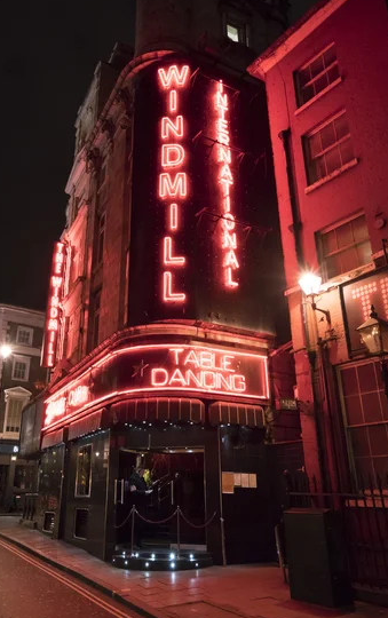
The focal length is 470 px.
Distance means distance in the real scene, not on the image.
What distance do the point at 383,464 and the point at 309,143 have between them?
9.63 metres

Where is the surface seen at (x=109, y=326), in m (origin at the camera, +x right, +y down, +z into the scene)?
(-3.24, 0.68, 17.90)

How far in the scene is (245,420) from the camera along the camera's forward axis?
47.9 feet

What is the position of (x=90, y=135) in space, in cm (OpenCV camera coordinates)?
(-527, -886, 2389)

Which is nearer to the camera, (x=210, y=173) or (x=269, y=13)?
(x=210, y=173)

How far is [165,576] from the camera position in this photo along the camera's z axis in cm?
1164

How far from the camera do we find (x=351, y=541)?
401 inches

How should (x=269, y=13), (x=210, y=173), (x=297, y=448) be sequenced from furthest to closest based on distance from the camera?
(x=269, y=13), (x=210, y=173), (x=297, y=448)

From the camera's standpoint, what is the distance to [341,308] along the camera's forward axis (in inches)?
459

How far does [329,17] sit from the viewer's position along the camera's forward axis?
14.6 metres

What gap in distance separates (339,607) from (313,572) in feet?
2.20

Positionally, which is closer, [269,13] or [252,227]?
[252,227]

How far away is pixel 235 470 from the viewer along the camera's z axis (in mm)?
14352

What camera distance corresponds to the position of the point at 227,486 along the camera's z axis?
1401cm

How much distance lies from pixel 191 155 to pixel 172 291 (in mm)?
5581

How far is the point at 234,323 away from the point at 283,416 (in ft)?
11.3

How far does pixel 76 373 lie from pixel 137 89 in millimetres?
11973

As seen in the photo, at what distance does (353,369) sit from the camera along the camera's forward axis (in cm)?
1163

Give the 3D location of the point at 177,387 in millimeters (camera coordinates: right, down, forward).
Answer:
(-466, 2271, 13580)

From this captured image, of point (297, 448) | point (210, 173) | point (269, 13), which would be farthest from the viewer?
point (269, 13)

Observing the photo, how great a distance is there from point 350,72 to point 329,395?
29.8ft

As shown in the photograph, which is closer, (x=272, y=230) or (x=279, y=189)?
(x=279, y=189)

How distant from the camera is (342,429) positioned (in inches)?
452
